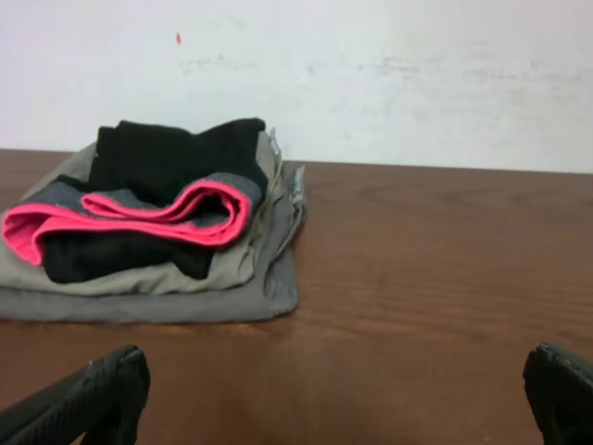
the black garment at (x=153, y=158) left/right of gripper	left
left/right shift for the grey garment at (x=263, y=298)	left: 6.0 cm
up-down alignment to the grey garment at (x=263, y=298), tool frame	down: 12.0 cm
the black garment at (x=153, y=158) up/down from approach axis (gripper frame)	down: 4.5 cm
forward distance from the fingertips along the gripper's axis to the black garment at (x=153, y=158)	31.2 cm
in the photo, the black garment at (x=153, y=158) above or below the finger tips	above
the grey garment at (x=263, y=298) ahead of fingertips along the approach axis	18.6 cm
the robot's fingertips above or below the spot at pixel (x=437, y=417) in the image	above
